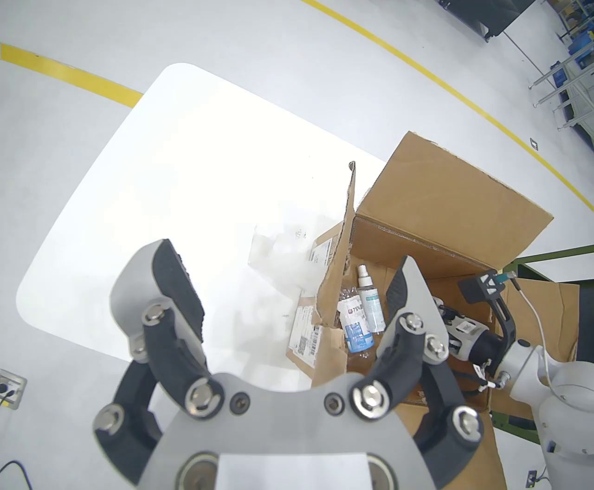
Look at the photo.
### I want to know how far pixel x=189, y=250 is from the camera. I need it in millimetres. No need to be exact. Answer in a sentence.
The distance from the camera to pixel x=189, y=250 comes out to 398 mm.

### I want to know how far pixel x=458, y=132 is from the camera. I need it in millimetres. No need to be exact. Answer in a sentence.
The distance from the camera to pixel x=458, y=132 comes out to 1758 mm.

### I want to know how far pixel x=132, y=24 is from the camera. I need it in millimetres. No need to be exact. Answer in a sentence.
The distance from the camera to pixel x=132, y=24 comes out to 1123 mm.

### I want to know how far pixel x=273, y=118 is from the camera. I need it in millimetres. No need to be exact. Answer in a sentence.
The distance from the camera to pixel x=273, y=118 comes out to 505 mm.

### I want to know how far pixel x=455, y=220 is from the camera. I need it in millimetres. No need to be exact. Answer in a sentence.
The distance from the camera to pixel x=455, y=220 comes out to 319 mm.

